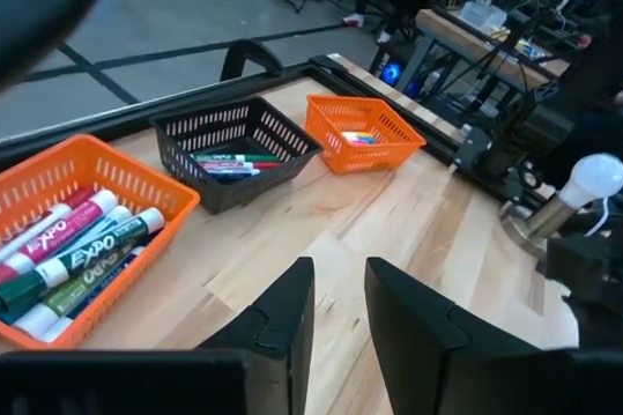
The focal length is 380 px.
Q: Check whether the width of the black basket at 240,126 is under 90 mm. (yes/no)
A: No
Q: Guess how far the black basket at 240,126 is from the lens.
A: Approx. 458 mm
